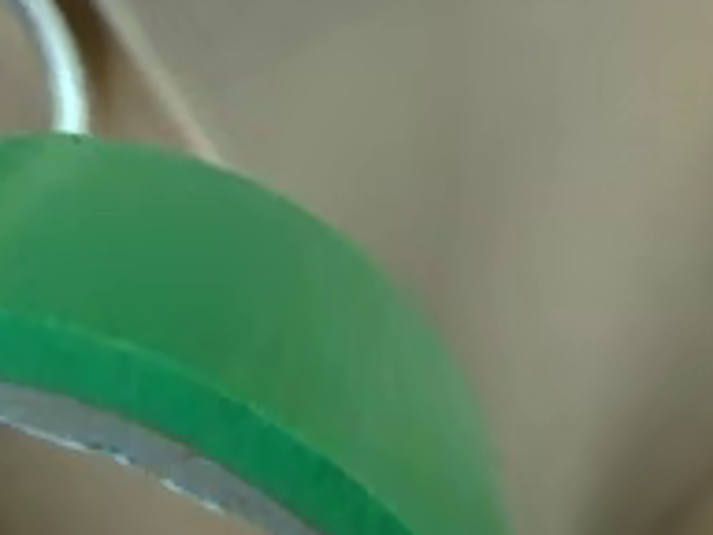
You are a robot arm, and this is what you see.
Am I right that the surface at (336, 50) is closer to the camera than the surface at (350, 521), or not? Return a boolean. False
Need depth of the surface at (436, 295) from the camera. Tell me briefly. The camera is 16.7 cm from the surface at (436, 295).
How distant is the surface at (488, 42) from the surface at (436, 295)? Tell me briefly. It's about 4.1 cm.
Depth reading at the surface at (625, 20)? Tell me briefly. Maybe 19.4 cm.
how far is it the surface at (625, 20) to the surface at (350, 521)
Tell me briefly. Roughly 14.2 cm.
Does the surface at (584, 202) lie beyond 30 cm of the camera? Return a boolean. False
